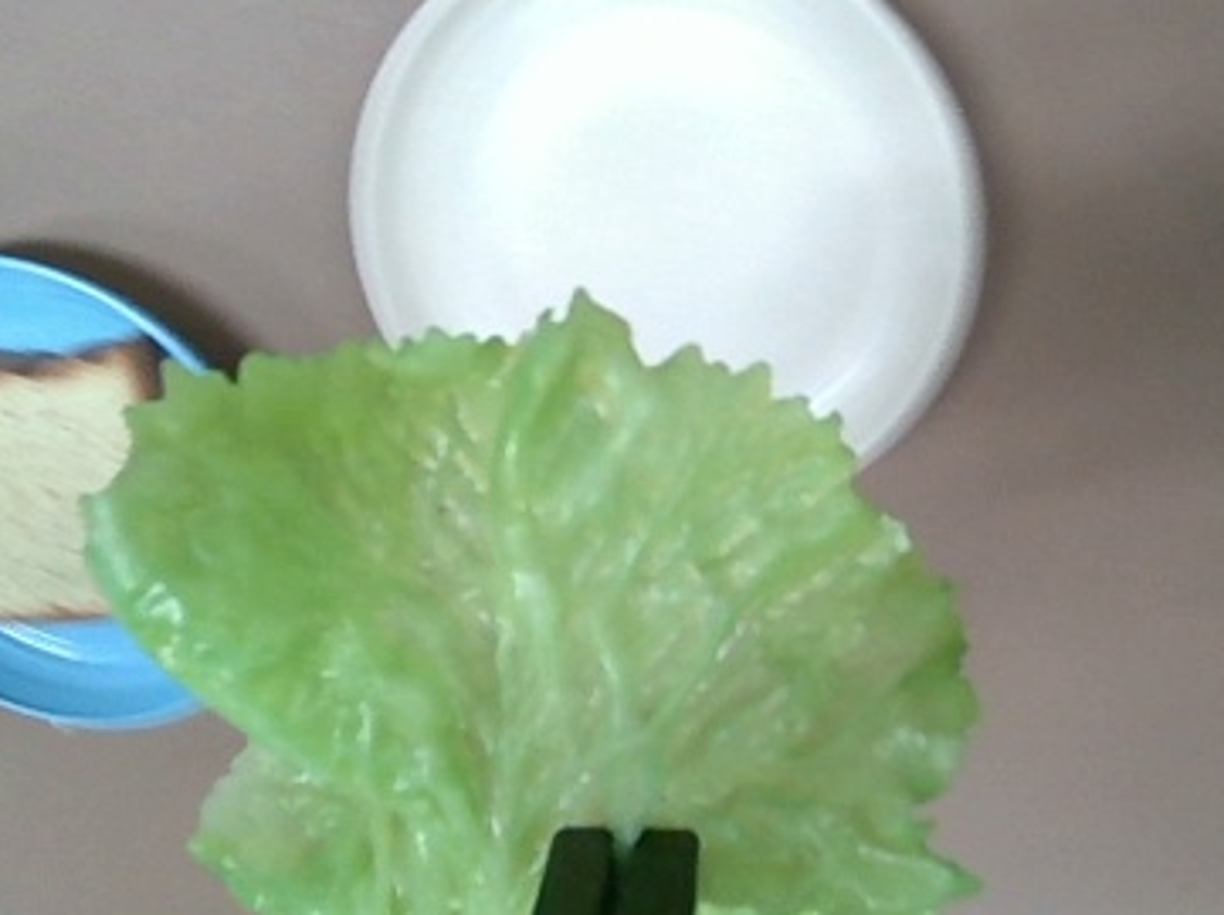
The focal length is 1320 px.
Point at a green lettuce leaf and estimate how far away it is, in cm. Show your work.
Pixel: (500, 598)
Opposite edges: (247, 731), (955, 609)
Size in pixels = √((955 − 247)² + (731 − 609)²) = 718 px
Actual size ≈ 8.8 cm
Depth = focal length × actual size / size in pixels = 1320 × 8.8 / 718 = 16.2 cm
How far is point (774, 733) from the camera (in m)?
0.155
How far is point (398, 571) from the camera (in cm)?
15.9
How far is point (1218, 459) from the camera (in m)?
0.455
